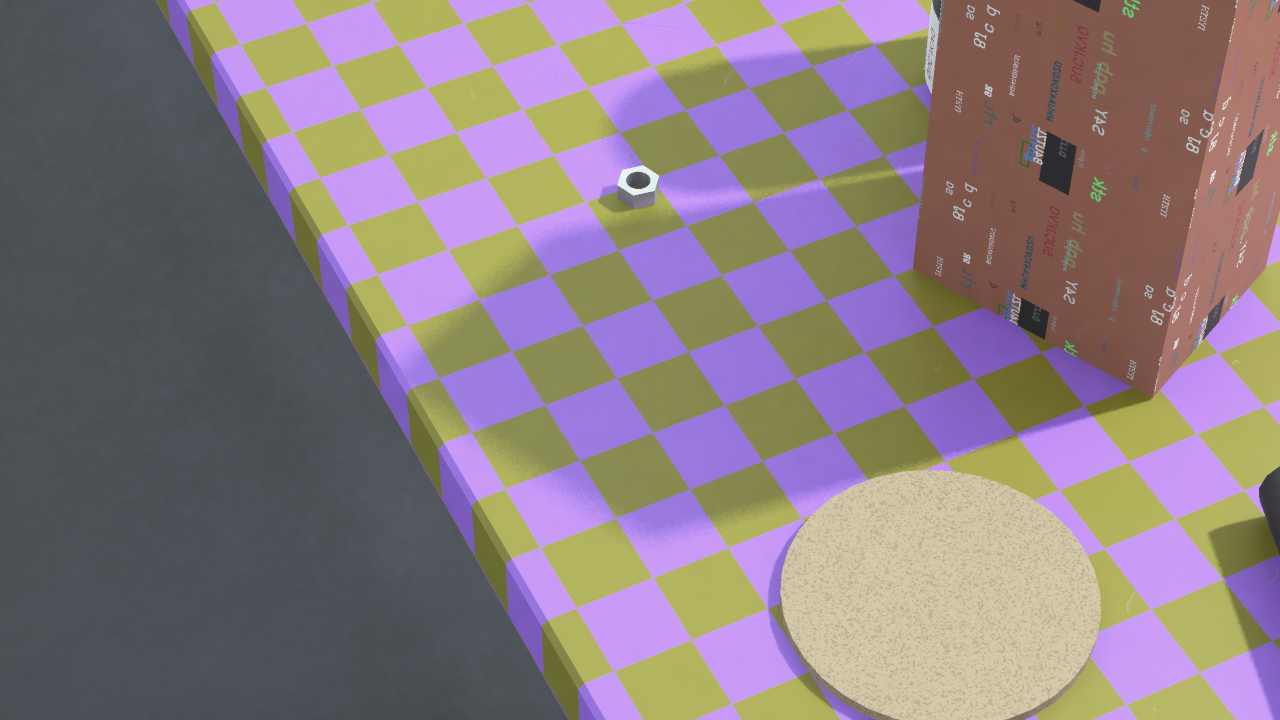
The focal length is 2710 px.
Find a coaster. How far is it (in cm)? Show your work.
Pixel: (940, 599)
Endpoints: (780, 595), (1099, 595)
Apparent size = 1099 - 780 = 319 px
Real size ≈ 9.4 cm
Distance from the camera = focal length × real size / apparent size = 2710 × 9.4 / 319 = 79.9 cm
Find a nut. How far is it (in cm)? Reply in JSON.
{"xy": [638, 179], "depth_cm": 91.9}
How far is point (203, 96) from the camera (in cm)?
199.8
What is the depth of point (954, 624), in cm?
79.4
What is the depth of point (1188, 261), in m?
0.816
